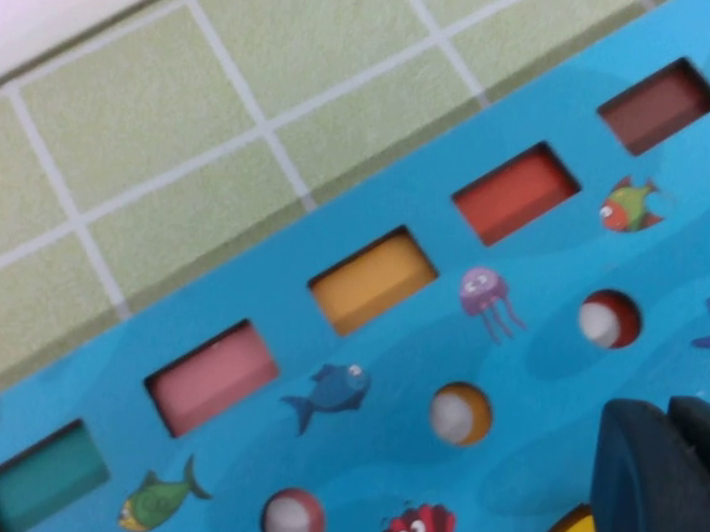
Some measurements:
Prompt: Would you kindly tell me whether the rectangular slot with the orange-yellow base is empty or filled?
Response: It looks empty.

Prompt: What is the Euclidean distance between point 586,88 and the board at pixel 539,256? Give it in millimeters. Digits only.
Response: 43

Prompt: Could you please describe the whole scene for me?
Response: A bright blue board decorated with cartoon sea creatures, such as fish and a jellyfish, lies diagonally across the view. It has a row of rectangular cutouts showing different colours, with round holes below them. Behind it is a pale yellow-green surface with a grid of light lines, and part of a dark gripper shows at the lower right.

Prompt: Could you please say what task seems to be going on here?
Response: A gripper appears to be working with a colourful sea-themed board that looks like a children's toy, though the exact action isn't clear.

